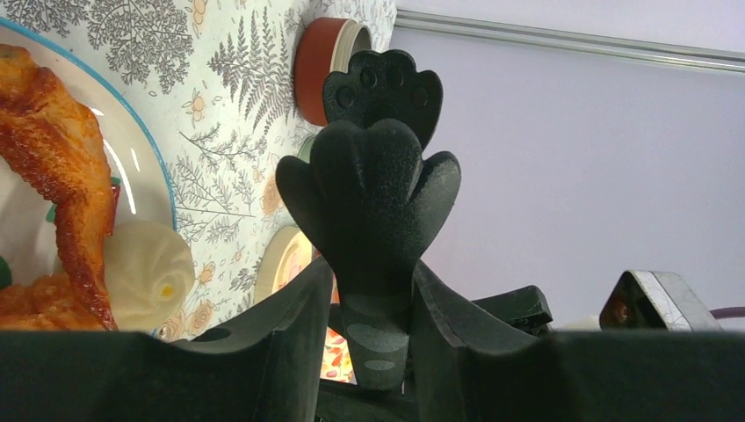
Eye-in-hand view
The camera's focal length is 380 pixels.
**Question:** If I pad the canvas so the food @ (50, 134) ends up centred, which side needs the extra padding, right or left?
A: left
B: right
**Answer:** A: left

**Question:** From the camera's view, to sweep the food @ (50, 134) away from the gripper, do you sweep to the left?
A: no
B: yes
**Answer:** B: yes

